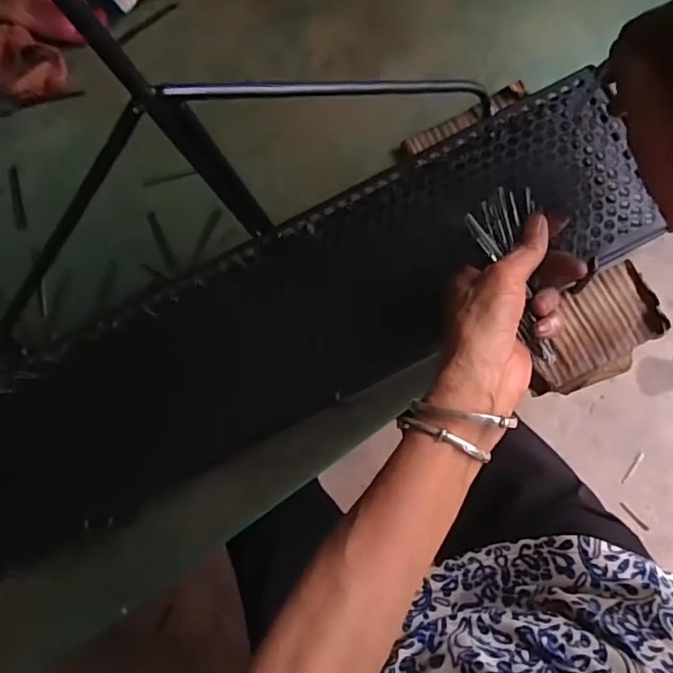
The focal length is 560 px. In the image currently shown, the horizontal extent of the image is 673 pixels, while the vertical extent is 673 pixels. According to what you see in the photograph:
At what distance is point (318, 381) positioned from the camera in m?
0.459

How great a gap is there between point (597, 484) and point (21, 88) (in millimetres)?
1042

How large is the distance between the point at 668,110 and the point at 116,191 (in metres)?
0.462

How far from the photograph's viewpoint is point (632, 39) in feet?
1.090

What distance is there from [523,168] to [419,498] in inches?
10.95

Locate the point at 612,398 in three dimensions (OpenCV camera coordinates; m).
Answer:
(0.543, 0.123, 1.027)

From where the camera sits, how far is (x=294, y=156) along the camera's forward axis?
566 millimetres

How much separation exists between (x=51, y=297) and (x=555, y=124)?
464 mm

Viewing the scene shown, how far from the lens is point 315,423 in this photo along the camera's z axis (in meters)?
0.463

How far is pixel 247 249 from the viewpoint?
1.493 feet

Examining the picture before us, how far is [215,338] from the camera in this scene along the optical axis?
464 millimetres

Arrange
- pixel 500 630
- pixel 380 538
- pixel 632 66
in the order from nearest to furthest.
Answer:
pixel 380 538
pixel 632 66
pixel 500 630

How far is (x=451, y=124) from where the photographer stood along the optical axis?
0.519 metres

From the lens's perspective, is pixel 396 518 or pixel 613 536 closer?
pixel 396 518

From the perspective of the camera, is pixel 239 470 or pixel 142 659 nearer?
pixel 239 470

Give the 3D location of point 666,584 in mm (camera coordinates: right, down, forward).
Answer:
(288, 217, 438)

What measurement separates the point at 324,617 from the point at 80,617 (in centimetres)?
32.2

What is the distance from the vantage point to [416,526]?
0.299 m

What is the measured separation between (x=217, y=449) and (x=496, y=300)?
277 millimetres

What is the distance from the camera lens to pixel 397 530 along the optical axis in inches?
11.60

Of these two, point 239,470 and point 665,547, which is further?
point 665,547

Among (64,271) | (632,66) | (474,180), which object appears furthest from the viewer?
(64,271)

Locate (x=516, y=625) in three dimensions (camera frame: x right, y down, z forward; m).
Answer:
(0.136, 0.218, 0.388)
